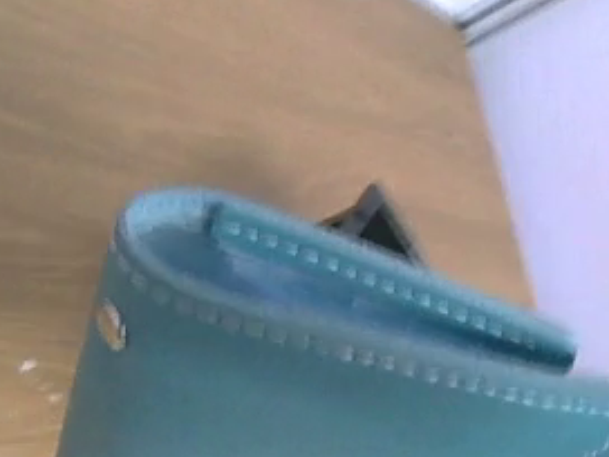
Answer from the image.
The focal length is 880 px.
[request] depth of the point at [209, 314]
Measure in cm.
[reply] Roughly 11.0 centimetres from the viewpoint.
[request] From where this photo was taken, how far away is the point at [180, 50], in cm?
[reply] 53.2 centimetres.
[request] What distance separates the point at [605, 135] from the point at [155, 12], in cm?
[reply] My estimate is 48.1 centimetres.
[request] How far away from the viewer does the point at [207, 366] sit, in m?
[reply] That's 0.117 metres.
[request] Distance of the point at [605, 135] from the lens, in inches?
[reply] The point at [605, 135] sits about 32.8 inches away.
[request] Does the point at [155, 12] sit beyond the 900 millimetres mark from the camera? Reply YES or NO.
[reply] NO
